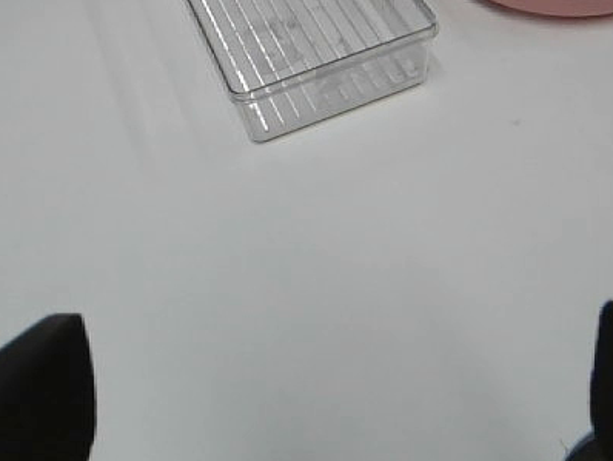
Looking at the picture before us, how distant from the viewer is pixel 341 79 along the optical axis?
0.451 m

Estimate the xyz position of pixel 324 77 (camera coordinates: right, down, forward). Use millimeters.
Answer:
(10, -90, 443)

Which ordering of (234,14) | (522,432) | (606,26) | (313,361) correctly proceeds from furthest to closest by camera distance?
(234,14), (606,26), (313,361), (522,432)

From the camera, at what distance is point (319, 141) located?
0.464 m

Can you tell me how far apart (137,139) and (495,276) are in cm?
23.5

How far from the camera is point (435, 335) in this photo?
1.264 feet

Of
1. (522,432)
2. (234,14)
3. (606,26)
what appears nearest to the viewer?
(522,432)

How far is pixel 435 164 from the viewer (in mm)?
445

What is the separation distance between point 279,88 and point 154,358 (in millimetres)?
162

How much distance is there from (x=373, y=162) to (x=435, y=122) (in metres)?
0.049

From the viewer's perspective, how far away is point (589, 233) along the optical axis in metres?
0.407

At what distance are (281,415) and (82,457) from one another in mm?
258

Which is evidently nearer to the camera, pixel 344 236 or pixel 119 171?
pixel 344 236

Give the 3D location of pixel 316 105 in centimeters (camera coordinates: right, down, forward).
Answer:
(0.6, -7.6, 46.0)

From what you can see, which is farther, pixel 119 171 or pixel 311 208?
pixel 119 171

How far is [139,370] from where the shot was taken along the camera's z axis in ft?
1.289

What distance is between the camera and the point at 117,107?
0.498 metres

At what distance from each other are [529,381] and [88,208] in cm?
26.3

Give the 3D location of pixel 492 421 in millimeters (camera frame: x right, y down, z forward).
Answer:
(86, 88, 359)

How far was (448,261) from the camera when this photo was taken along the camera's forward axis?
40.7 centimetres

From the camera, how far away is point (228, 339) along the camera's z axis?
1.301ft

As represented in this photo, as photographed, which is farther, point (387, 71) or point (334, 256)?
point (387, 71)

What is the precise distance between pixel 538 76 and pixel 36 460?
1.418ft
